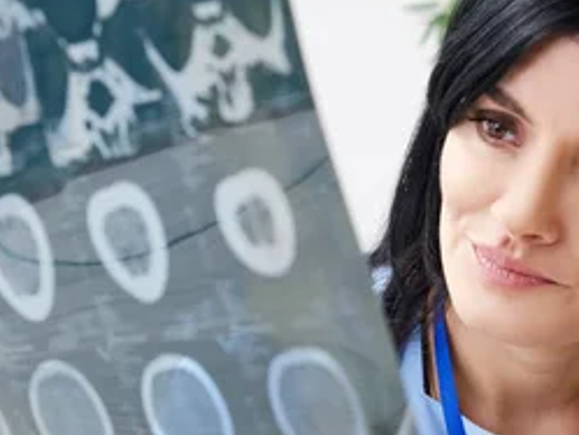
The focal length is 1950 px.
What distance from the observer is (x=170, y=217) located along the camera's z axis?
61 centimetres

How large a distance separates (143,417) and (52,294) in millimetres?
56

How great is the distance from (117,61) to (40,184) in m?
0.07

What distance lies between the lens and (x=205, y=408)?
63 cm

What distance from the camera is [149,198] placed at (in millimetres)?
610

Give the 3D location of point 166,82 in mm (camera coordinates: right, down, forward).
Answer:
(-37, -41, 587)

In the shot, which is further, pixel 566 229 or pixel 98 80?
pixel 566 229

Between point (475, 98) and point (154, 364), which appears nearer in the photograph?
point (154, 364)

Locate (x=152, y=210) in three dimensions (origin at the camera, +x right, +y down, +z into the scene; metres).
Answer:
(-0.04, 0.00, 0.61)

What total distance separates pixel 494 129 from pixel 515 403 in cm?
22

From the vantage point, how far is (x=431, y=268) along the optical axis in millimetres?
1206

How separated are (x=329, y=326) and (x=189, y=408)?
9 cm

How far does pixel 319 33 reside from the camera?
445 centimetres

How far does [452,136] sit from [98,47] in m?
0.47

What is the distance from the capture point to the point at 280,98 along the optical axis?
551mm

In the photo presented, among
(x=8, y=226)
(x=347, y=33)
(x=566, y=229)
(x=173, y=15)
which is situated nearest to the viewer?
(x=173, y=15)

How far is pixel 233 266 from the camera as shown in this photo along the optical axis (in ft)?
1.94

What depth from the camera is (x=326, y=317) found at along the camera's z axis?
1.85ft

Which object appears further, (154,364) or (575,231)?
(575,231)

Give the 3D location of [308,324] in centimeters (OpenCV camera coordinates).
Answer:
(1, 3, 57)

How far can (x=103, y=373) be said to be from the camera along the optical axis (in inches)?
26.6

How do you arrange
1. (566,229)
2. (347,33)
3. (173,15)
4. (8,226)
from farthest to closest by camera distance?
1. (347,33)
2. (566,229)
3. (8,226)
4. (173,15)

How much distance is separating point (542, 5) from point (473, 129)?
3.2 inches
